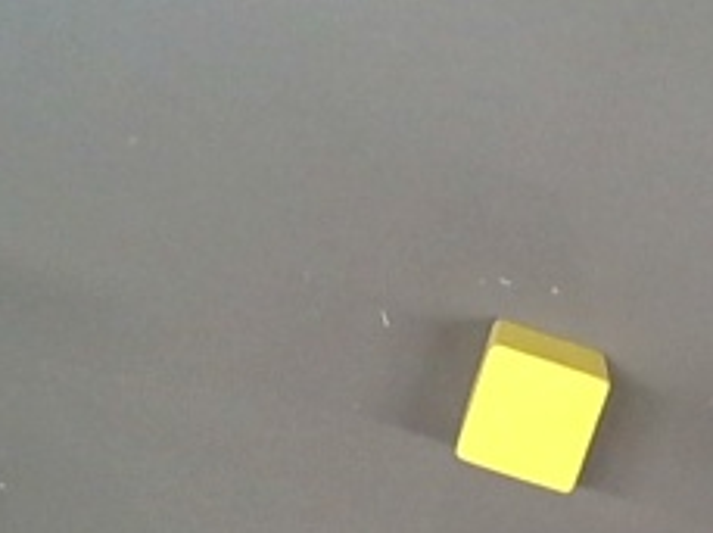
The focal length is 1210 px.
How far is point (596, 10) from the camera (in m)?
0.48
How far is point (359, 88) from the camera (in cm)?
49.3
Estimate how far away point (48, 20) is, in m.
0.49
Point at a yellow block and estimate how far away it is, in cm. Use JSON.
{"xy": [543, 384], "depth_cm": 47.0}
